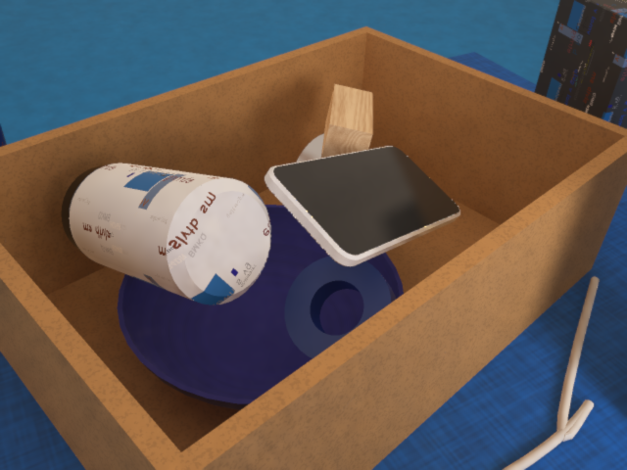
the surface at column 271, row 200 distance from lens = 22 inches
nearest pick (the block at pixel column 348, row 121, the jar at pixel column 170, row 228) = the jar
camera-to-surface at column 404, row 131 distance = 23 inches
extra camera distance the surface at column 63, row 116 compared to the surface at column 421, row 420 = 63 inches
depth at the surface at column 80, row 319 = 17 inches
camera-to-surface at column 290, row 13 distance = 109 inches
the jar at pixel column 170, row 228 / the block at pixel column 348, row 121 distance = 7 inches
the surface at column 47, row 206 observed depth = 16 inches
